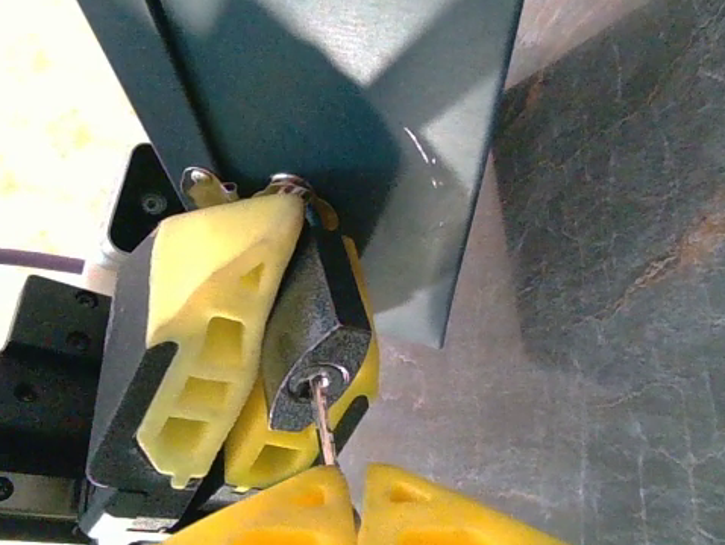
* **the padlock at x=319, y=310 distance to camera:** 10.7 cm
* **the key at x=325, y=428 z-depth:** 10.7 cm
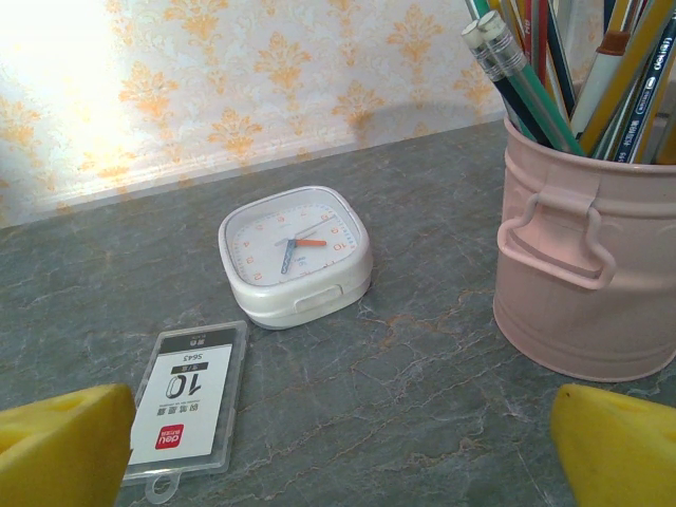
* **the pink cup at x=586, y=286 distance to camera:** 16.4 cm
* **the white card at x=188, y=410 z-depth:** 20.8 cm
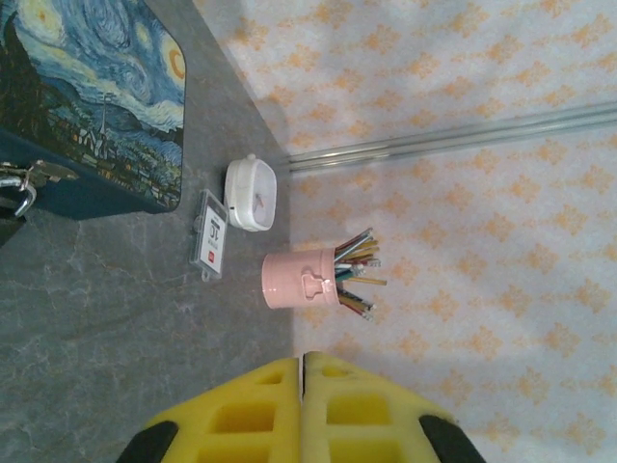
* **pixel x=163, y=183 distance to camera:** 23.8 cm
* **the tiny silver padlock at x=19, y=193 z-depth:** 18.3 cm
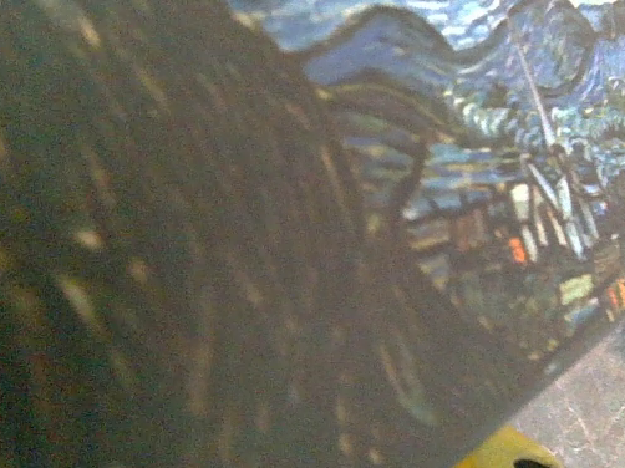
* **pixel x=542, y=438 distance to camera:** 16.7 cm
* **pixel x=623, y=100 z-depth:** 8.1 cm
